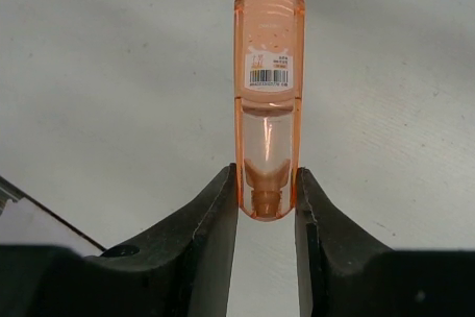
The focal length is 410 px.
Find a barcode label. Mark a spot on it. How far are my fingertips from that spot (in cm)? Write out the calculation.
Where the fingertips would meet: pixel (267, 178), depth ~ 14.9 cm
Barcode label: pixel (259, 77), depth ~ 14.1 cm
Ahead = object depth - fingertip depth = 14.1 - 14.9 = -0.8 cm
Right of the fingertips ~ -0.2 cm
Down from the fingertips ~ -3.6 cm
Total distance = sqrt(ahead**2 + right**2 + down**2) = sqrt((-0.8)**2 + (-0.2)**2 + (-3.6)**2) = 3.7 cm
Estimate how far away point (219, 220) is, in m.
0.100
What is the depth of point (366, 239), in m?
0.085
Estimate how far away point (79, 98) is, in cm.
44.1
